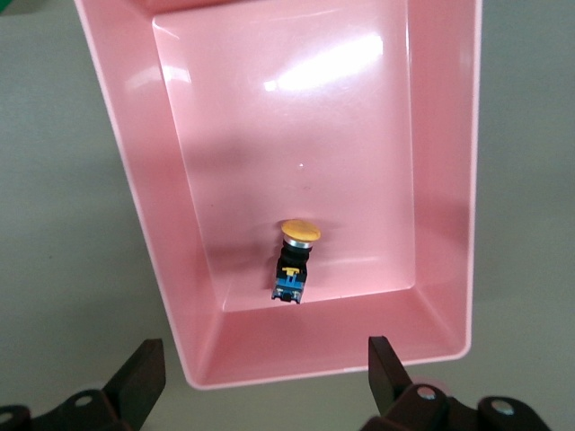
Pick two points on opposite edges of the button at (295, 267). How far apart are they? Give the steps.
True span ≈ 8.3 cm
Endpoints: (291, 302), (301, 220)
Span in pixels = √((301 - 291)² + (302 - 220)²) = 83 px
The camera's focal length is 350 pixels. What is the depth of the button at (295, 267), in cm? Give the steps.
Distance from the camera = focal length · true span / span in pixels = 350 · 8.3 / 83 = 35.0 cm
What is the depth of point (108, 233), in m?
0.36
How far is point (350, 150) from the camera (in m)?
0.33
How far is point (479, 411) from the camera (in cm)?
10.0
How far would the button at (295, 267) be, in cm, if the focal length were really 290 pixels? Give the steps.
Distance from the camera = focal length · true span / span in pixels = 290 · 8.3 / 83 = 29.0 cm
